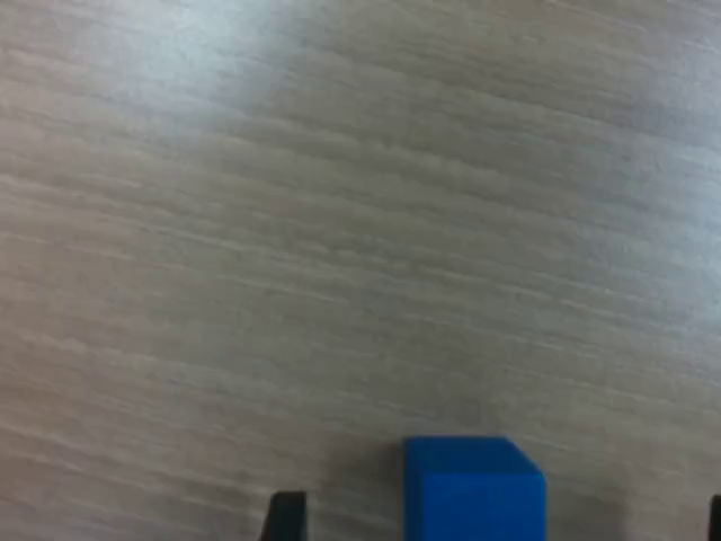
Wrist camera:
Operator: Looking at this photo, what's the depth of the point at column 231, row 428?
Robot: It's 0.162 m away.
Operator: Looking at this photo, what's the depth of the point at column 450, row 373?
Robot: It's 0.164 m away.
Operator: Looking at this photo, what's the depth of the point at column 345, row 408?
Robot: It's 0.163 m away.
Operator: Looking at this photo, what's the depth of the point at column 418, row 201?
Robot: It's 0.161 m away.
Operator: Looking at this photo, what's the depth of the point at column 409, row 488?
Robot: It's 0.153 m away.
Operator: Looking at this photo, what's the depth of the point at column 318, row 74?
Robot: It's 0.159 m away.
